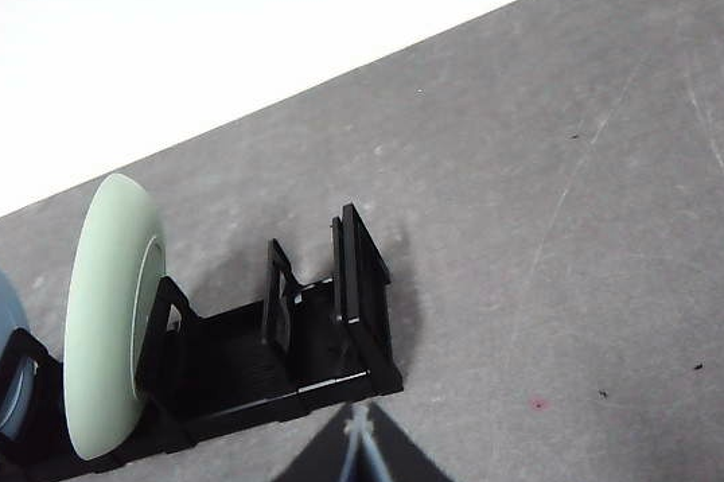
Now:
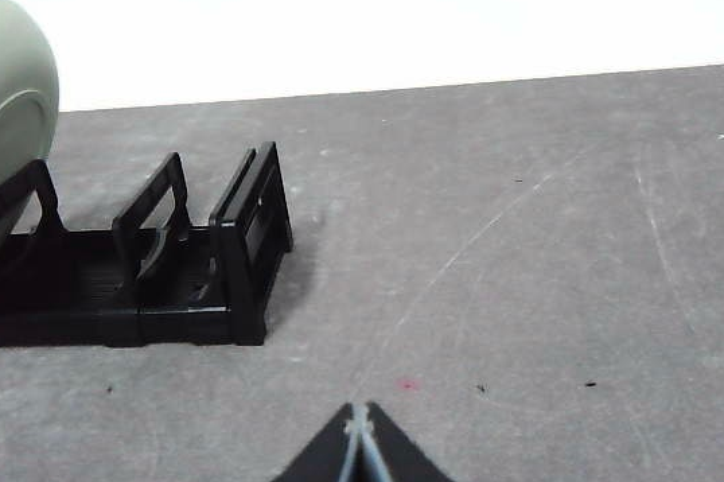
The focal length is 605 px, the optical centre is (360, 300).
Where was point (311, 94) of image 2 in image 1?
[339, 74]
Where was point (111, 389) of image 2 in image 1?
hidden
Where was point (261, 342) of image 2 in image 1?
[401, 388]
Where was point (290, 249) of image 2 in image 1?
[389, 280]
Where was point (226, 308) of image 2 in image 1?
[366, 372]
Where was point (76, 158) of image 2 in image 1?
[163, 221]
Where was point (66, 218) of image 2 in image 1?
[187, 293]
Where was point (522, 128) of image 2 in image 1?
[561, 62]
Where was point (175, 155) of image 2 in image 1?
[273, 241]
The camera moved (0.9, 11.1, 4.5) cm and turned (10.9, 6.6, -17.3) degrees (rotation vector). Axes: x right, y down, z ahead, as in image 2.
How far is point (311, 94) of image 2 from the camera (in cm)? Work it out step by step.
In image 1: (339, 74)
Lens distortion: small
Corrected for the turn = (339, 74) rotated by (-10.9, -6.6, 17.3) degrees = (321, 189)
Parallax in y = 189 − 94 = 95 px
Pixels from centre = 189 − 300 = -111 px
Depth = (focal length × move down − pixels from centre × move ahead) ÷ parallax = (605 × 11.1 − (-111) × 4.5) ÷ 95 = (6715.5 − (-499.5)) ÷ 95 = 7215 ÷ 95 = 75.9 cm
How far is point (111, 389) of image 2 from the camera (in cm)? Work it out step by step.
In image 1: hidden, so can't triangulate
Depth by eye ≈ 33.0 cm
